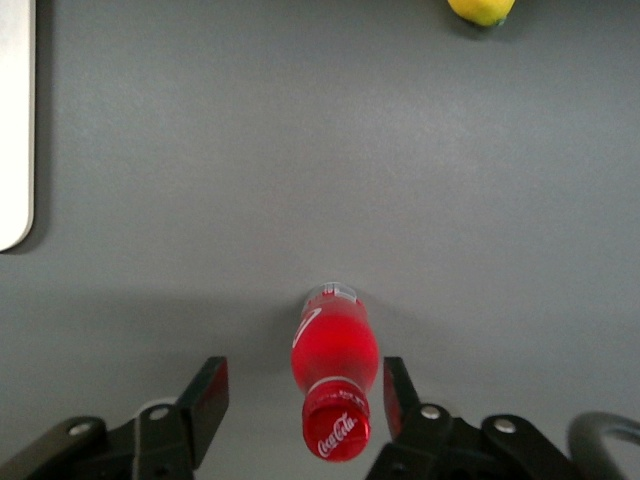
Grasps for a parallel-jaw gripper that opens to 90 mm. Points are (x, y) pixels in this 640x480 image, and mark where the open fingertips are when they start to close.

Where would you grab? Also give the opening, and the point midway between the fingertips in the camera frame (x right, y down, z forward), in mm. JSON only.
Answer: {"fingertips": [[280, 382], [392, 374]], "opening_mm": 53, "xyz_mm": [6, 65, 181]}

